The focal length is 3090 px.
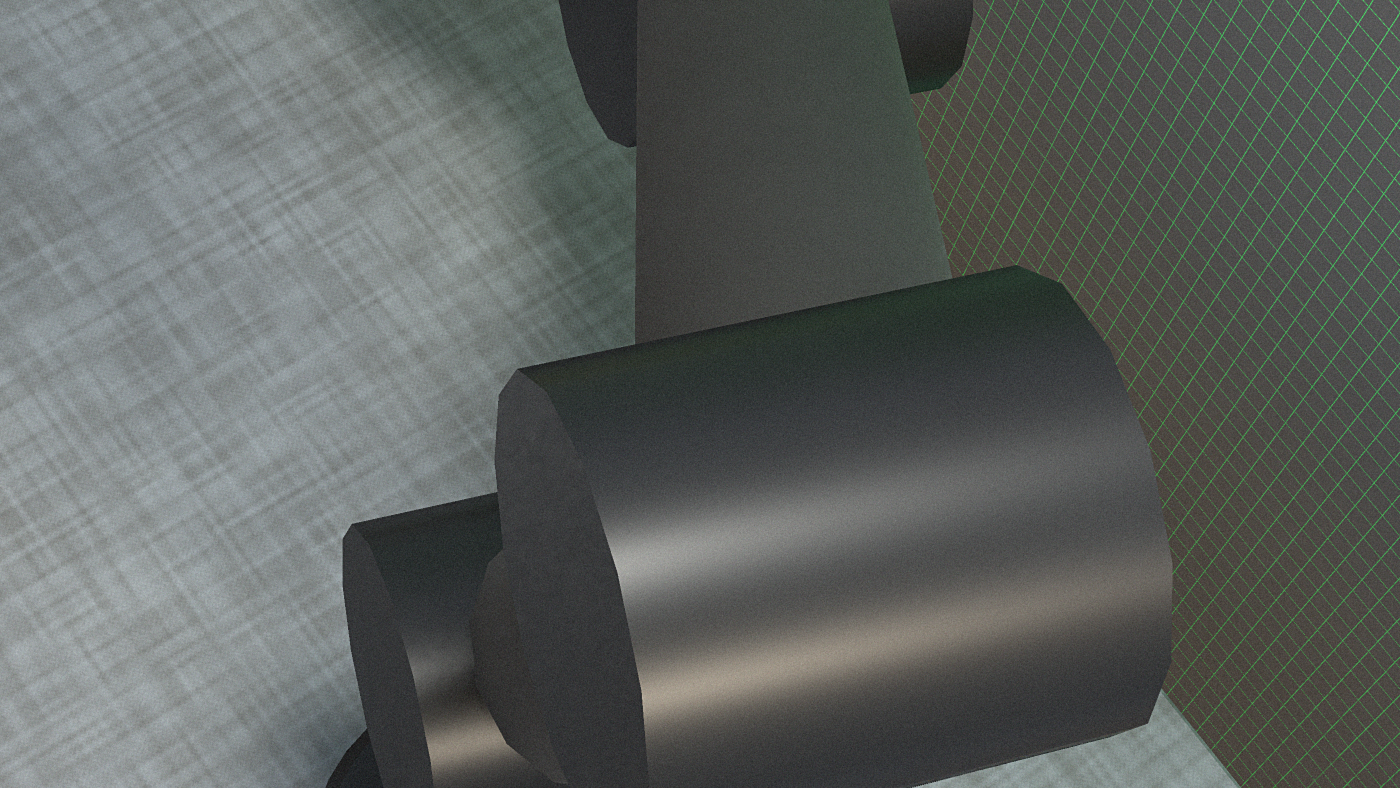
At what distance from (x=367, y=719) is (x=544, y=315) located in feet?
0.808

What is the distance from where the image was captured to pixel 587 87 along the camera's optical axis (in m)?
0.838

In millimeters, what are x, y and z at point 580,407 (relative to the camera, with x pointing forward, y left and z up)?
(485, 19, -2)

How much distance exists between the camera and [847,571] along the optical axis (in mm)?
477

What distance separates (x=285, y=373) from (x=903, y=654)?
1.587 feet

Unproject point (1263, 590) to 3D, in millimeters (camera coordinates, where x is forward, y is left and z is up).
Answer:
(1005, -183, -64)

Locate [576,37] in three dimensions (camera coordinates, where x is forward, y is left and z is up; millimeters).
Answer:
(838, 34, 97)

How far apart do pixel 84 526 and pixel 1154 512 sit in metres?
0.484

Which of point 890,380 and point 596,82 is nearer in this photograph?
point 890,380

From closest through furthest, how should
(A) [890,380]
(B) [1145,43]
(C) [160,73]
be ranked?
1. (A) [890,380]
2. (B) [1145,43]
3. (C) [160,73]

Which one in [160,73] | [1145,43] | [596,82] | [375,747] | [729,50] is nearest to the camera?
[729,50]

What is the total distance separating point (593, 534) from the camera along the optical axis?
0.477 m

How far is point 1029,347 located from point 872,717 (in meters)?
0.065

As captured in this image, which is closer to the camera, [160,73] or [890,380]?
[890,380]

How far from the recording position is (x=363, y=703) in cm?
73.9

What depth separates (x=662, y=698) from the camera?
0.470m

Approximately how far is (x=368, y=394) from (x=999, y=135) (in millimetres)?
224

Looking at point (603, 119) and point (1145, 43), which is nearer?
point (603, 119)

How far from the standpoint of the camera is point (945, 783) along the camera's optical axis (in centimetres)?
91.1

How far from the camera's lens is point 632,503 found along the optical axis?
47.3 centimetres

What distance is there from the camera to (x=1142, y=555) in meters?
0.491

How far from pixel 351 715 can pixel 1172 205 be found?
29.0cm

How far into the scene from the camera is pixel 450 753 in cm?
66.5
